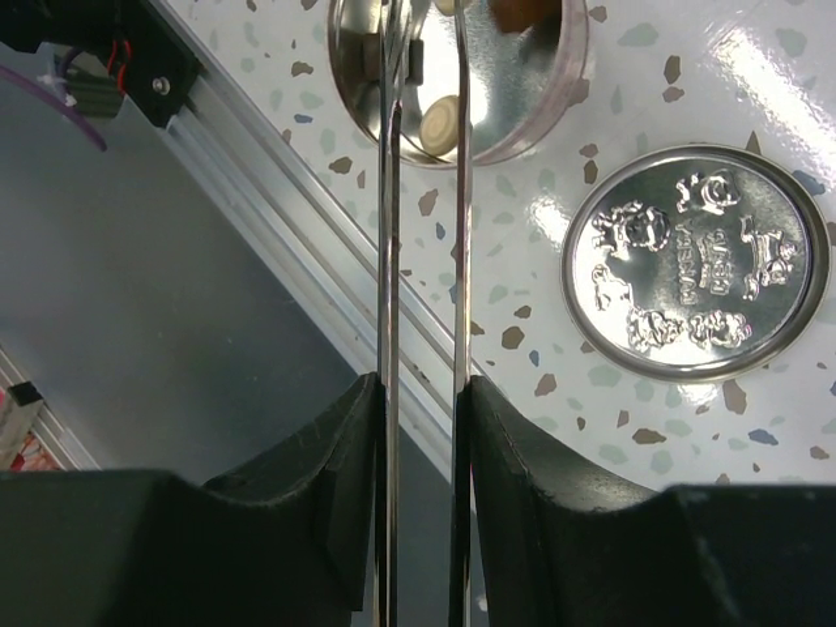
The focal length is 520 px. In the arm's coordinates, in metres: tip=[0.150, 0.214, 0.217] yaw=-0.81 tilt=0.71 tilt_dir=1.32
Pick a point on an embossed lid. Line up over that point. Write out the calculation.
Embossed lid: pixel (698, 251)
Going straight down, the gripper lands at: (558, 267)
Offset right in the image ≈ 0.078 m
Offset up in the image ≈ 0.015 m
Image right, in the arm's axes = (cos(yaw), sin(yaw)) = (cos(-0.81), sin(-0.81)) = (0.689, -0.724)
Image up, in the arm's axes = (-sin(yaw), cos(yaw)) = (0.724, 0.689)
Move = offset right · image right + offset up · image up = 0.078 · (0.689, -0.724) + 0.015 · (0.724, 0.689) = (0.065, -0.046) m
Target = tip + move = (0.150, 0.214) + (0.065, -0.046) = (0.215, 0.168) m
Distance to move = √(0.065² + (-0.046)²) = 0.080 m
Lined up to begin with (within 0.02 m)? 0.080 ≥ 0.02, so no
